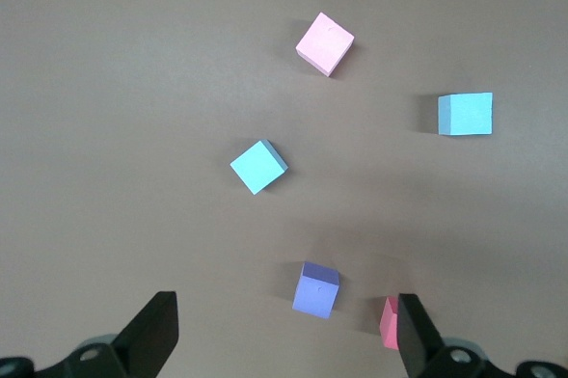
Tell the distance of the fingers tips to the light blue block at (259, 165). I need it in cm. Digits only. 41.3
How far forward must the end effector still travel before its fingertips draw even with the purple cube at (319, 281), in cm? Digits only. 41.4
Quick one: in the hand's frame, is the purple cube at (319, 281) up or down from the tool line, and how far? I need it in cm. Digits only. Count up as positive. -14.4
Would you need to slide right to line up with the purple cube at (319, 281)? yes
